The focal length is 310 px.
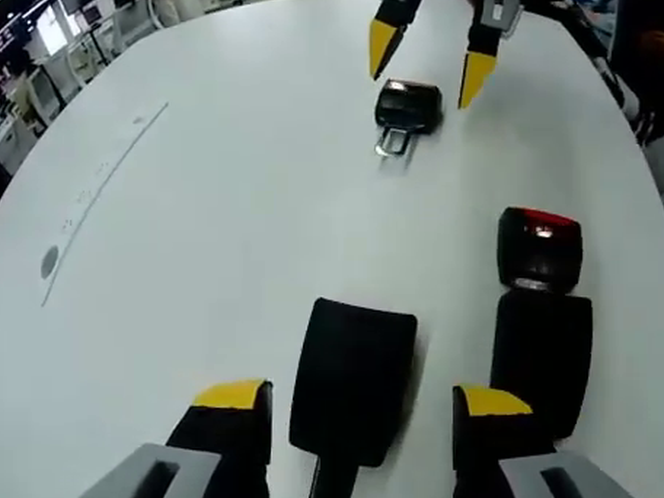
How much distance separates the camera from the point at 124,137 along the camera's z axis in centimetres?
31.1

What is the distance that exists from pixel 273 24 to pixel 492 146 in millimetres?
420

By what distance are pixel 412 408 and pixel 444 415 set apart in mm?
17

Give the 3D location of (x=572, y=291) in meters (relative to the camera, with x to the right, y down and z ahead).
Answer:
(0.149, 0.029, 0.149)

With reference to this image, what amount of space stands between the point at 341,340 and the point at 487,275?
0.314 feet

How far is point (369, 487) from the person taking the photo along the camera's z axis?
0.122 m

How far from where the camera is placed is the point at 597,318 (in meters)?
0.137

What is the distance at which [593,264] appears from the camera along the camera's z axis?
0.502 ft

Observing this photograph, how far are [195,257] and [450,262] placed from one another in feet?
0.556

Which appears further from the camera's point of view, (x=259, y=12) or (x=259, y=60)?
(x=259, y=12)

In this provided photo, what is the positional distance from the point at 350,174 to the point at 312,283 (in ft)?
0.281

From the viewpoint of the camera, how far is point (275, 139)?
24.9 centimetres

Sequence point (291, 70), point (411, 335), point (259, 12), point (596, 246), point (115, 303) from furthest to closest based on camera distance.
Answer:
point (259, 12)
point (291, 70)
point (115, 303)
point (596, 246)
point (411, 335)

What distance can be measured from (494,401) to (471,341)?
73 mm

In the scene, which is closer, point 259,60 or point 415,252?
point 415,252

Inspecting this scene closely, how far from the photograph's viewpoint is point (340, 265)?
184 millimetres

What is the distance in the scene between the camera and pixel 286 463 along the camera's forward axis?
134 millimetres

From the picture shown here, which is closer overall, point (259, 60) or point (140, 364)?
point (140, 364)

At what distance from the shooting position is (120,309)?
0.194 meters

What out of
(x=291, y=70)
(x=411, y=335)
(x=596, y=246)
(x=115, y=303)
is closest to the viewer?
(x=411, y=335)

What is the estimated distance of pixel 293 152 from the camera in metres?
0.237

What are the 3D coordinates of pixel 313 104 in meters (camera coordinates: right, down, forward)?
(-0.019, -0.135, 0.266)

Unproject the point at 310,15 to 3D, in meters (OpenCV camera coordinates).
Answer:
(-0.044, -0.385, 0.403)
